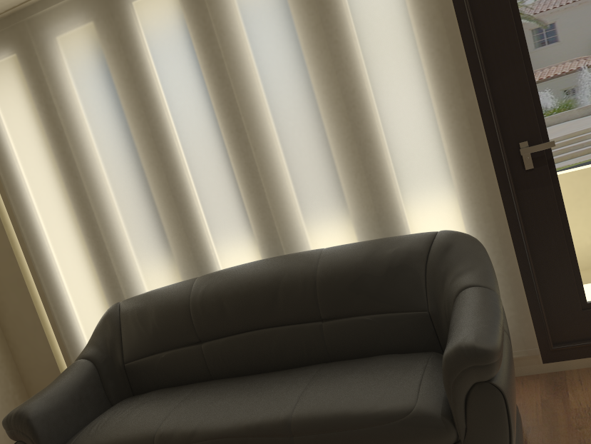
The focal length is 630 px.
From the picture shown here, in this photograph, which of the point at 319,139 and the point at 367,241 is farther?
the point at 319,139

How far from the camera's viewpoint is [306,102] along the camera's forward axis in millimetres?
3182

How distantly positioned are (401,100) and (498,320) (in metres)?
1.20

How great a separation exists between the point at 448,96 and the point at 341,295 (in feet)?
3.44

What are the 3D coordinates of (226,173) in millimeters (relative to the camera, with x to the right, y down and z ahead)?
(-372, -262, 3415)

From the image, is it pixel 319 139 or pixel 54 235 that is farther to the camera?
pixel 54 235

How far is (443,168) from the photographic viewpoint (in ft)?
9.98

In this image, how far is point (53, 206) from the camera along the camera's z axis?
3.84 m

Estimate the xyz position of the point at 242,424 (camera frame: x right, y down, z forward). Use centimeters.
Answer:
(-21, 82, 254)

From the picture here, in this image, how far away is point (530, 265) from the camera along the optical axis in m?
3.03

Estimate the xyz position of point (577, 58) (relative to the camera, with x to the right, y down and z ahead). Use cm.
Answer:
(125, -72, 282)

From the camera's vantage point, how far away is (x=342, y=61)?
3077mm

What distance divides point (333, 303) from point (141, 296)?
3.86 ft

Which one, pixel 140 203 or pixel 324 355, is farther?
pixel 140 203

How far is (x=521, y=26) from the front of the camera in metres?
2.84

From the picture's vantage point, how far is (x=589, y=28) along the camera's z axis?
109 inches

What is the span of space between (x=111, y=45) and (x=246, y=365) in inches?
73.2

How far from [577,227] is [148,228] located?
228cm

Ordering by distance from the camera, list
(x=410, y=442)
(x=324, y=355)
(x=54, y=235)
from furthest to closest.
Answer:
(x=54, y=235) > (x=324, y=355) > (x=410, y=442)

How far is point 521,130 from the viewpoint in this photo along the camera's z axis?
2.93 metres

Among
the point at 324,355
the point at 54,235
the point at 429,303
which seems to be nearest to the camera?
the point at 429,303

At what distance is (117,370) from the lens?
341cm

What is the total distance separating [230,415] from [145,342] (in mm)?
892
